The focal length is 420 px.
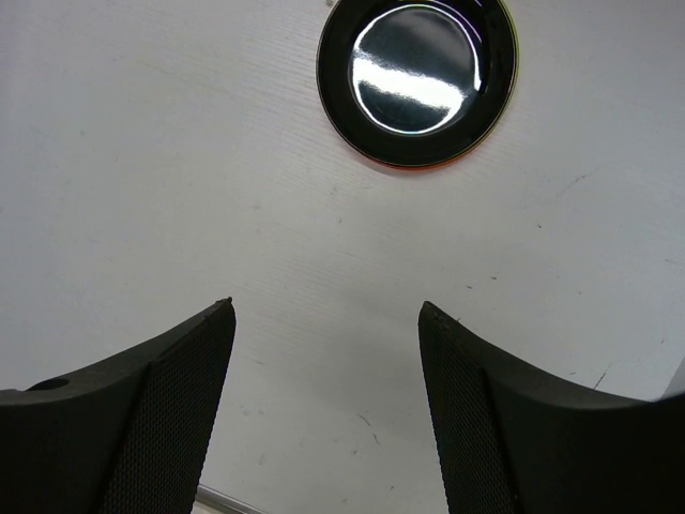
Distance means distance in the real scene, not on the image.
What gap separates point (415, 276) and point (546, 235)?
114 millimetres

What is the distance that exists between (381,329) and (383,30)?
25.1 centimetres

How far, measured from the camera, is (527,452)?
62mm

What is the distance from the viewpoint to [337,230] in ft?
1.225

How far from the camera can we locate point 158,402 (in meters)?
0.088

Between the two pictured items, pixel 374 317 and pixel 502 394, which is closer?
pixel 502 394

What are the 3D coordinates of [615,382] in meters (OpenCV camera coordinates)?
(0.240, 0.105, 0.363)

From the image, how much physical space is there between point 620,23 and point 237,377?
0.443 metres

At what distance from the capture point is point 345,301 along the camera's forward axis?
1.258 ft

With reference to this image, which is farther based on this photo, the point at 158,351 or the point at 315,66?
the point at 315,66

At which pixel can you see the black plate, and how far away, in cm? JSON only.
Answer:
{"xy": [417, 80], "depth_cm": 33.4}

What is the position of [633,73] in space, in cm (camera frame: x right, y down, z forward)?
(22.6, -14.8, 32.2)

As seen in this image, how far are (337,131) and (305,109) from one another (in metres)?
0.046

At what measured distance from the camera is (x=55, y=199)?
1.329 ft

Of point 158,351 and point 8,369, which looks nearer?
point 158,351

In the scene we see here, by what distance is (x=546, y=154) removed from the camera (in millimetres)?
340

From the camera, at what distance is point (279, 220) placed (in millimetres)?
379

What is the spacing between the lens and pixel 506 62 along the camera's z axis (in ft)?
1.038
